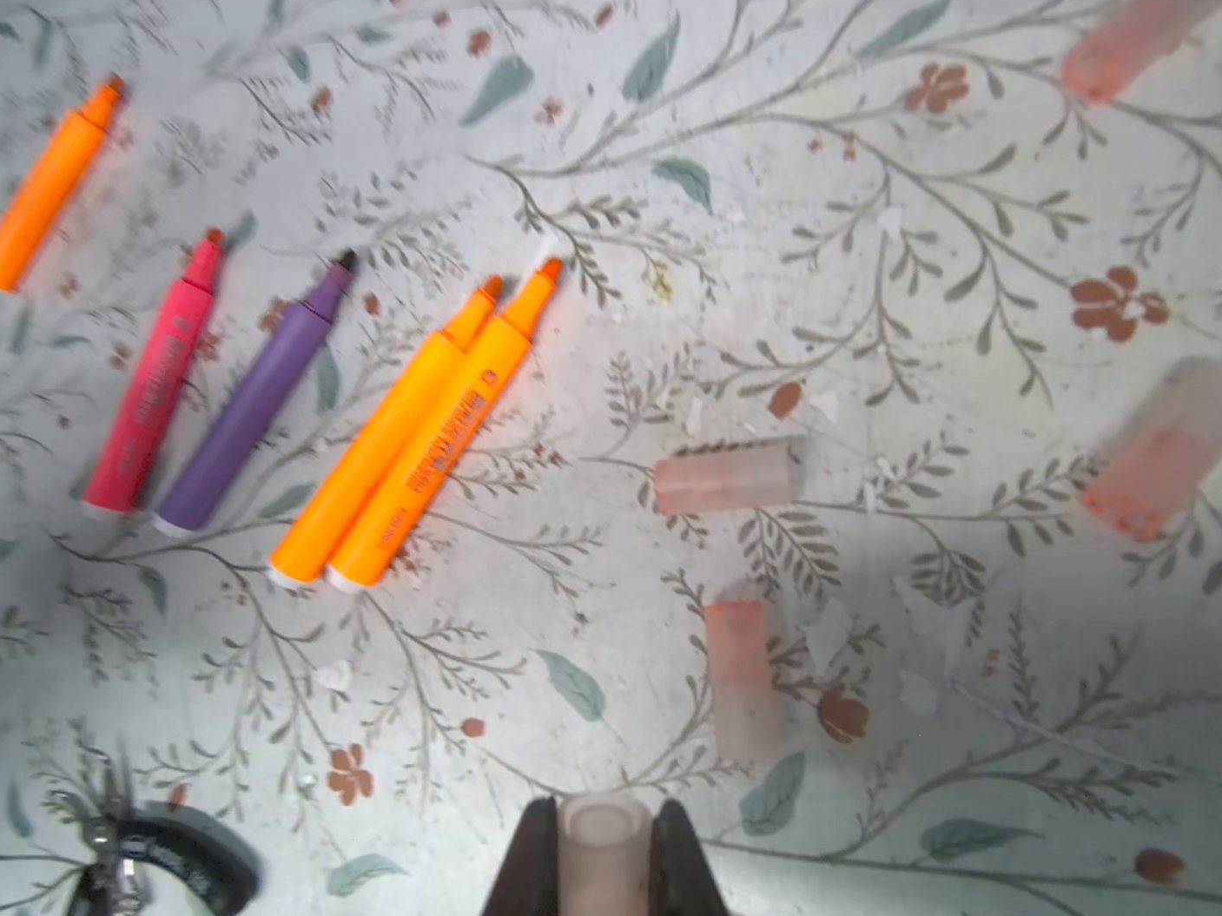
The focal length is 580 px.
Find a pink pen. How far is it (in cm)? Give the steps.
Pixel: (161, 372)
Edge pixels: (101, 516), (220, 231)
Size in pixels = √((220 - 101)² + (516 - 231)²) = 309 px
Physical size ≈ 12.1 cm
Depth = focal length × physical size / size in pixels = 580 × 12.1 / 309 = 22.7 cm
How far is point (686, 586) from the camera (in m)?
0.165
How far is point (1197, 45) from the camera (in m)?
0.146
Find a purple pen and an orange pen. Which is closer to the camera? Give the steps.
Purple pen: pixel (305, 325), depth ≈ 21.8 cm
Orange pen: pixel (415, 477), depth ≈ 18.8 cm
Compare the depths: 18.8 < 21.8
Closer to the camera: orange pen
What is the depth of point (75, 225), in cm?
29.7
